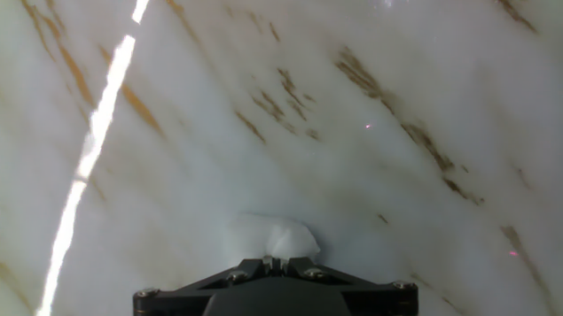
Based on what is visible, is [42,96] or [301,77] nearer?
[301,77]

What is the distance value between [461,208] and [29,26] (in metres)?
0.311

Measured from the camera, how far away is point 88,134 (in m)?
0.276

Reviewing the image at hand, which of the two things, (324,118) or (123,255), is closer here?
(324,118)

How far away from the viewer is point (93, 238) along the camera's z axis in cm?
27.9

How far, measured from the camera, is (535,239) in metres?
0.244

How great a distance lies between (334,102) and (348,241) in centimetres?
9.0

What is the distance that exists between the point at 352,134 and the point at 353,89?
2.8cm

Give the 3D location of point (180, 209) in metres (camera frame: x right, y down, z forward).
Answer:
(-0.068, 0.035, 0.270)

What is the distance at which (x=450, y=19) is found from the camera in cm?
24.1

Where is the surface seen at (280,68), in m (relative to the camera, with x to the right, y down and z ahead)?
(-0.001, -0.057, 0.256)

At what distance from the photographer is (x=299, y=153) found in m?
0.258

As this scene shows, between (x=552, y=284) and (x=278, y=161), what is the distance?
184mm

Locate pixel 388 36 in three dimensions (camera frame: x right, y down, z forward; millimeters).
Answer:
(66, -75, 247)

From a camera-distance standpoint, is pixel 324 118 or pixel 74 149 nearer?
pixel 324 118

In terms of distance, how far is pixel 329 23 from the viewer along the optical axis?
9.88 inches

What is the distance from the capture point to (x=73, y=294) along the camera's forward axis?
0.929ft

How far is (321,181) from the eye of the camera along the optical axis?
25.8cm

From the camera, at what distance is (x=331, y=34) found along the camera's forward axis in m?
0.251

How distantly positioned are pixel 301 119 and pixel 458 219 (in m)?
0.115

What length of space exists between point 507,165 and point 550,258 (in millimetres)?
62
